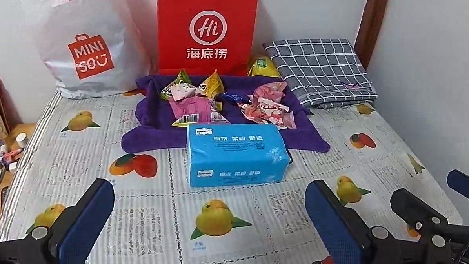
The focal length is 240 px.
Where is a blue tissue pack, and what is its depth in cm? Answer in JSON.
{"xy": [247, 153], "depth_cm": 35.2}
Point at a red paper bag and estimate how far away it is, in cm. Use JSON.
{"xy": [206, 14], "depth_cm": 50.0}
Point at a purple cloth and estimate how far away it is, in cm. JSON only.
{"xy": [155, 132], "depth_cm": 40.8}
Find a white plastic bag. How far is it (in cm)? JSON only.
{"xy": [86, 35], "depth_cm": 43.6}
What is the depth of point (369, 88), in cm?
63.2
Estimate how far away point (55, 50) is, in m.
0.451
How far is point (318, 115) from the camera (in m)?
0.552
